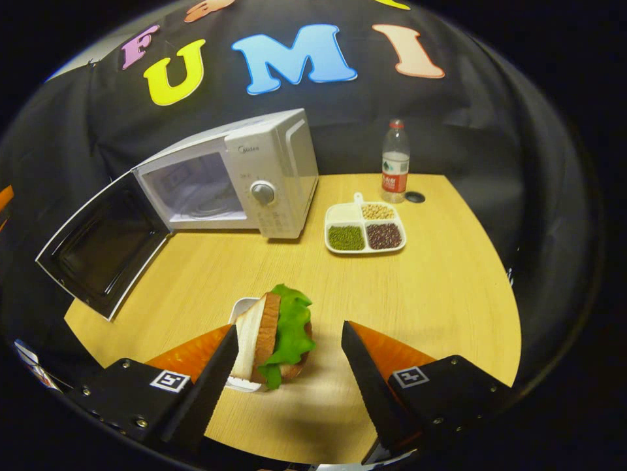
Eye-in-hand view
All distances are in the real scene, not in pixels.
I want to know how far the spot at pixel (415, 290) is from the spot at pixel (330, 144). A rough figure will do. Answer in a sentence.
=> As the crow flies, the spot at pixel (415, 290) to the spot at pixel (330, 144) is 49 cm.
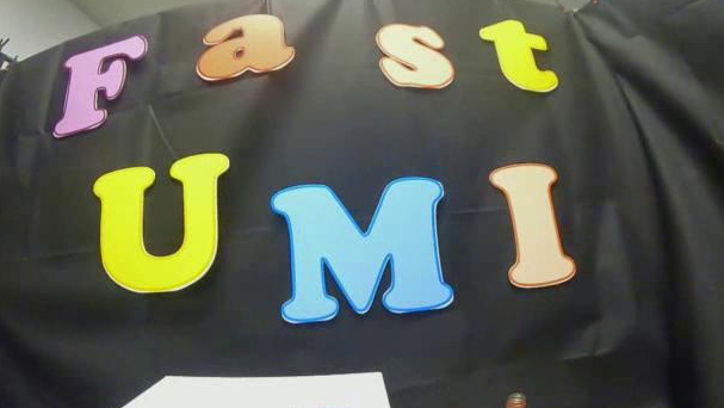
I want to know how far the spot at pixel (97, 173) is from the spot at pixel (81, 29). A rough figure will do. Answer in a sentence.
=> As the crow flies, the spot at pixel (97, 173) to the spot at pixel (81, 29) is 156 cm.
